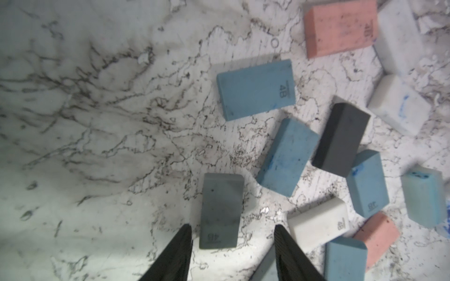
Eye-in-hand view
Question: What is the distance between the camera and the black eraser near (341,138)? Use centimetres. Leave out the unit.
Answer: 10.2

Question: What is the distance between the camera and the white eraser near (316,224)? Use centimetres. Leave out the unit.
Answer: 11.0

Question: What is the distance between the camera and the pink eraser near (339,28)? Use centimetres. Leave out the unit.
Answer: 9.1

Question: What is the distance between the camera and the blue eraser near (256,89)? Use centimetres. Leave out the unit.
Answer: 8.6

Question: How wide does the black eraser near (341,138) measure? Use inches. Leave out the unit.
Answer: 1.0

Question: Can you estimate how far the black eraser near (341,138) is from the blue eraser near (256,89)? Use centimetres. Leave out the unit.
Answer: 6.5

